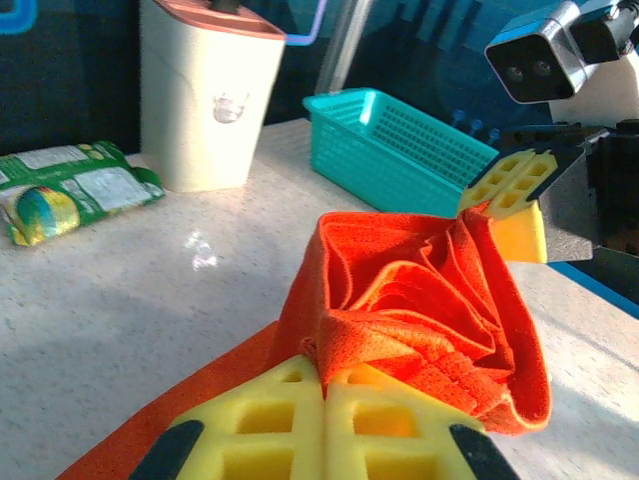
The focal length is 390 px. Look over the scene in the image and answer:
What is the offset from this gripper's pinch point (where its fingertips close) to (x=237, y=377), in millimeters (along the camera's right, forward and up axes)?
(-65, 206, -72)

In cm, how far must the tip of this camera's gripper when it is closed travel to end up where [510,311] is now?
10.0

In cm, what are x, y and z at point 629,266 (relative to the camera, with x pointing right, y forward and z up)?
(51.9, 64.3, -4.5)

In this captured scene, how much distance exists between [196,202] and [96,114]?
161 mm

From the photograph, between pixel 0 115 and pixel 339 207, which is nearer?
pixel 0 115

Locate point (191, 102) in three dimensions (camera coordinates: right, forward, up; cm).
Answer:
(-14.0, 42.3, 14.9)

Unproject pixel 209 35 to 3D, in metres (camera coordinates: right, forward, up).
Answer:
(-0.109, 0.382, 0.202)

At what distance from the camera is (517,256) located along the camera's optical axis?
196mm

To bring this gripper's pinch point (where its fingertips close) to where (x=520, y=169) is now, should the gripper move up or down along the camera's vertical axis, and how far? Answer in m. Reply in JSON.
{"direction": "up", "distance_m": 0.072}

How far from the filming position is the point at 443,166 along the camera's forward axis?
0.739m

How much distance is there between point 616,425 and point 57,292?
1.873 ft

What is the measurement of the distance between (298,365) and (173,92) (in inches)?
16.17

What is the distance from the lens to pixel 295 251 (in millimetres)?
471

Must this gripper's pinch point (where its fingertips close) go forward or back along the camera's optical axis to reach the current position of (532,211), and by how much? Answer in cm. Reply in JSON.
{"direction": "forward", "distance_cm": 9.1}

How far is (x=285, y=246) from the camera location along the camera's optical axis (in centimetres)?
47.3

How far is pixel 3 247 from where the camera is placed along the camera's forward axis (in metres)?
0.348

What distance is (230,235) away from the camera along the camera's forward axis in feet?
1.502

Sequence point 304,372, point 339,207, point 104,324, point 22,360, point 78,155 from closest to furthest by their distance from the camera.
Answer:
1. point 304,372
2. point 22,360
3. point 104,324
4. point 78,155
5. point 339,207

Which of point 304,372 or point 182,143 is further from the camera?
point 182,143

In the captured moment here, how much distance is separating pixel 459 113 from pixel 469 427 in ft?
2.439

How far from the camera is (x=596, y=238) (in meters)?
0.209

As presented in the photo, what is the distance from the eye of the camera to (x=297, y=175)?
619 millimetres

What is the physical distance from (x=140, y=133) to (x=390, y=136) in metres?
0.461

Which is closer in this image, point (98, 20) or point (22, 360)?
point (22, 360)

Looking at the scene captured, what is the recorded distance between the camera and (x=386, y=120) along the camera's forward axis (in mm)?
765

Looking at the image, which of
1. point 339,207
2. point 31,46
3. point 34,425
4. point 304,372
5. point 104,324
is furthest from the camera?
point 339,207

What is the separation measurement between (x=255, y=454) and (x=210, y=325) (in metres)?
0.313
